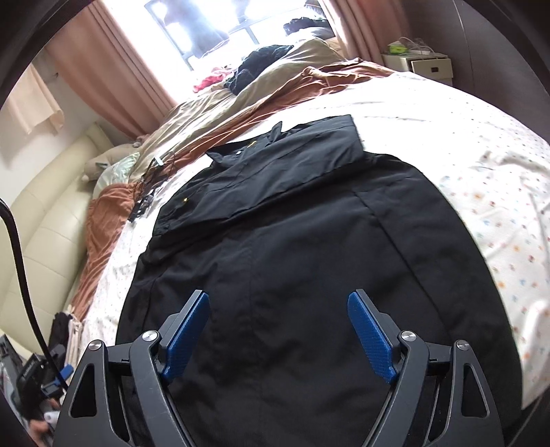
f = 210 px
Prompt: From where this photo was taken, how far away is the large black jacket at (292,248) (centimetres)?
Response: Approximately 25.2 cm.

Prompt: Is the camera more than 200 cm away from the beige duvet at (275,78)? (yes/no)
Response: no

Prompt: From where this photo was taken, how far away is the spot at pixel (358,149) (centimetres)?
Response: Maybe 29.8 cm.

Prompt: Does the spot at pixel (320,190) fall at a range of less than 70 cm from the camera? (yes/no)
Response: yes

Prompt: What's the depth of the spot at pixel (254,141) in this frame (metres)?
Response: Close to 0.561 m.

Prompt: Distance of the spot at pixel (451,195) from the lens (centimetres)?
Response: It's about 20.1 cm away.

